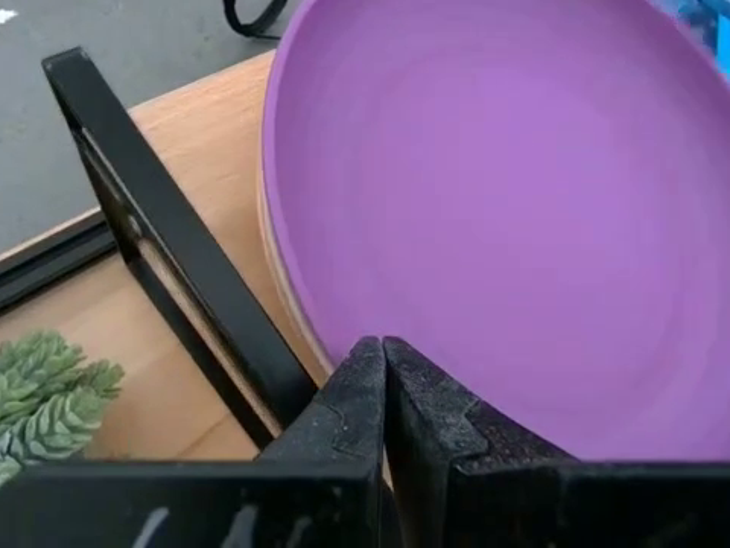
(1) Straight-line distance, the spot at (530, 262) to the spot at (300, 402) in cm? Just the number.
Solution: 9.5
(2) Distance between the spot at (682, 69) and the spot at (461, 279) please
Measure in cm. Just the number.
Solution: 12.4
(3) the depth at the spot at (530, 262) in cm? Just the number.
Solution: 16.7
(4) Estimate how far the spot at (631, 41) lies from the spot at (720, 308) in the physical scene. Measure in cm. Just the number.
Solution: 10.4
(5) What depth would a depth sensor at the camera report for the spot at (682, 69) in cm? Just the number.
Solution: 19.1
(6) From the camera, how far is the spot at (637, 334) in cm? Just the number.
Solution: 17.2
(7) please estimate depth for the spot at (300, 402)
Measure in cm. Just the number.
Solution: 11.0
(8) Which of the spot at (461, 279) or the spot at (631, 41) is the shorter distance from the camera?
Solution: spot at (461, 279)
